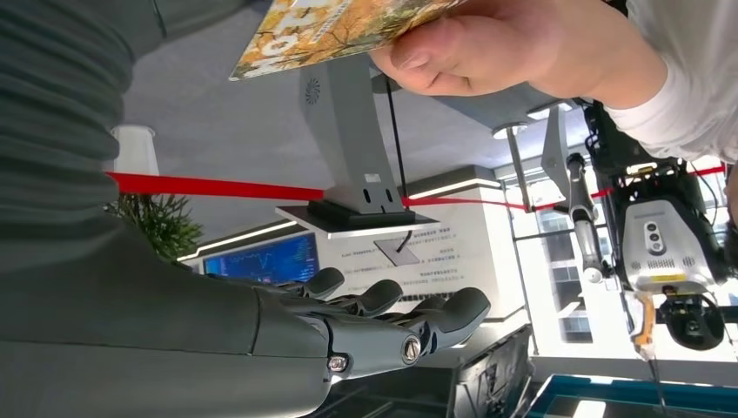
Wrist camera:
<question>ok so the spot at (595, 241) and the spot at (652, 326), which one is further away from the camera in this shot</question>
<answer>The spot at (595, 241)</answer>
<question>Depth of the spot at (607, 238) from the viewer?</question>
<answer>5.5 feet</answer>
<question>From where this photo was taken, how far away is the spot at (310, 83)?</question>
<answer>5.0 feet</answer>
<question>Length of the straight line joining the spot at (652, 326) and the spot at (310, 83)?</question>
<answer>5.4 feet</answer>
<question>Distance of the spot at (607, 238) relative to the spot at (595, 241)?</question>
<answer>0.3 feet</answer>
